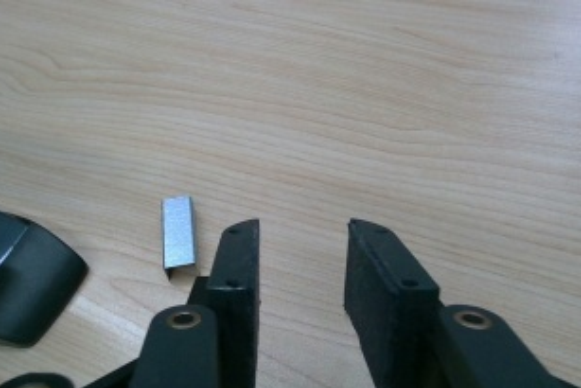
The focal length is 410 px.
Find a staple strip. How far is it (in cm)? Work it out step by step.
Position in the image: (178, 231)
Opposite edges: (163, 233), (194, 231)
Size in pixels = sqrt((194 - 163)^2 + (233 - 231)^2) = 31 px
Physical size: about 1.2 cm
Depth = focal length * physical size / size in pixels = 410 * 1.2 / 31 = 15.9 cm
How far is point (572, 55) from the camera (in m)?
0.242
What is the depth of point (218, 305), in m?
0.075
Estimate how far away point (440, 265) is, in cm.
16.2
